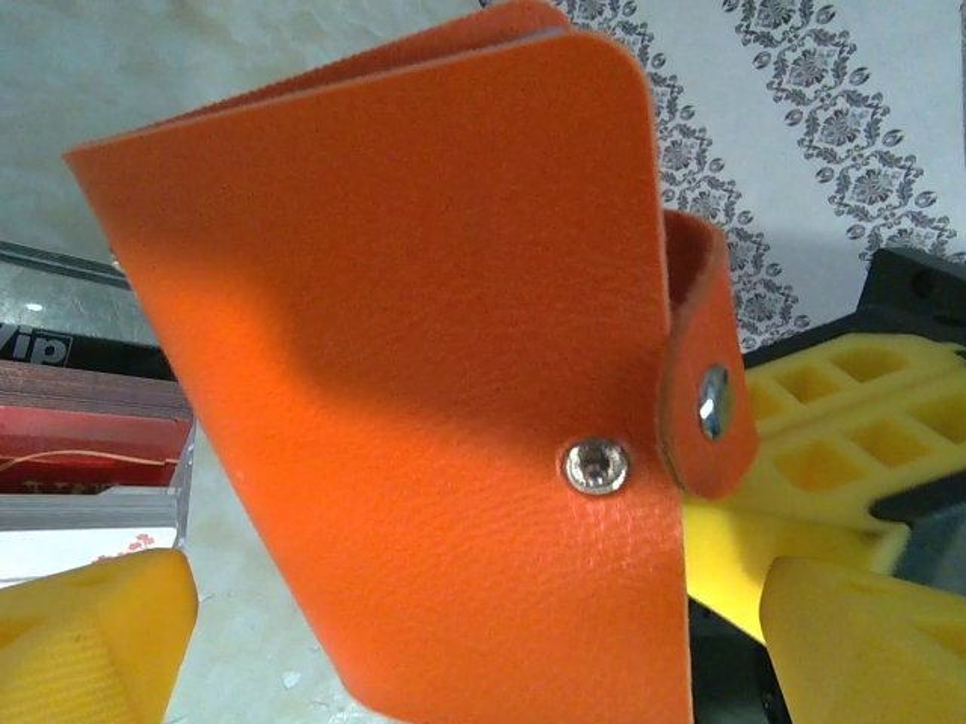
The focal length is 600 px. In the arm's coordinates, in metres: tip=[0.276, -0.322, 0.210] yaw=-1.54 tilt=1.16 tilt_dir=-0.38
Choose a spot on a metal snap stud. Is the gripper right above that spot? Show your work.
Metal snap stud: pixel (595, 463)
Where the gripper would land: (478, 583)
Offset right in the image ≈ -0.009 m, ignoring height (the point only appears right of the landing spot because of the viewpoint)
Offset up in the image ≈ 0.008 m
Image right, in the arm's axes = (cos(yaw), sin(yaw)) = (cos(-1.54), sin(-1.54)) = (0.031, -1.000)
Image up, in the arm's axes = (-sin(yaw), cos(yaw)) = (1.000, 0.031)
Move = offset right × image right + offset up × image up = -0.009 × (0.031, -1.000) + 0.008 × (1.000, 0.031) = (0.008, 0.009) m
New position = tip + move = (0.276, -0.322) + (0.008, 0.009) = (0.284, -0.313) m
Length of the move = √(0.008² + 0.009²) = 0.012 m
Lined up (within 0.02 m)? 0.012 < 0.02, so yes
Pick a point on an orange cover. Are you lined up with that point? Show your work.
Orange cover: pixel (408, 264)
Where the gripper would land: (478, 583)
Offset right in the image ≈ -0.037 m
Offset up in the image ≈ 0.026 m
Image right, in the arm's axes = (cos(yaw), sin(yaw)) = (cos(-1.54), sin(-1.54)) = (0.031, -1.000)
Image up, in the arm's axes = (-sin(yaw), cos(yaw)) = (1.000, 0.031)
Move = offset right × image right + offset up × image up = -0.037 × (0.031, -1.000) + 0.026 × (1.000, 0.031) = (0.025, 0.038) m
New position = tip + move = (0.276, -0.322) + (0.025, 0.038) = (0.301, -0.284) m
Length of the move = √(0.025² + 0.038²) = 0.045 m
Lined up (within 0.02 m)? 0.045 ≥ 0.02, so no
